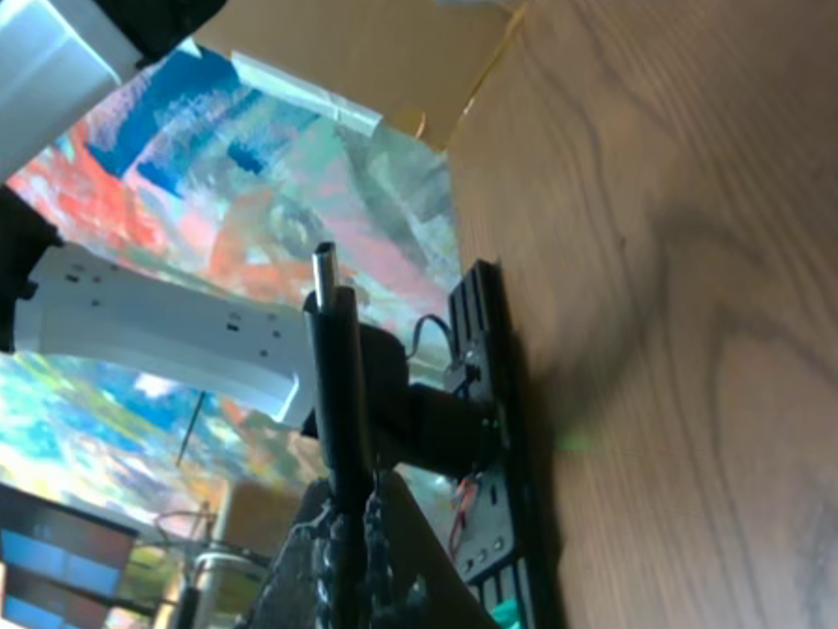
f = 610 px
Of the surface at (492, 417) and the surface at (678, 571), the surface at (678, 571) is lower.
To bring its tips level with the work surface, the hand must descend 9.1in.
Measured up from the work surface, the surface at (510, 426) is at 0.6in.
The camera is 10.4in above the work surface.
